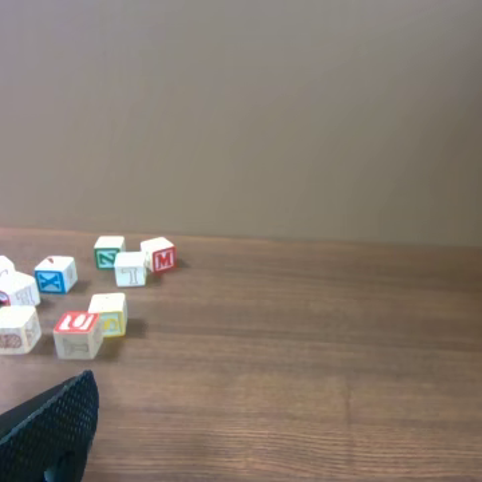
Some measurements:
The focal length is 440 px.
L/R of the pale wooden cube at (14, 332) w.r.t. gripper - left
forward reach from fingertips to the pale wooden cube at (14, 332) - 22.9 centimetres
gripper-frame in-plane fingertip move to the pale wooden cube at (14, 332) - left: 25.3 centimetres and down: 15.5 centimetres
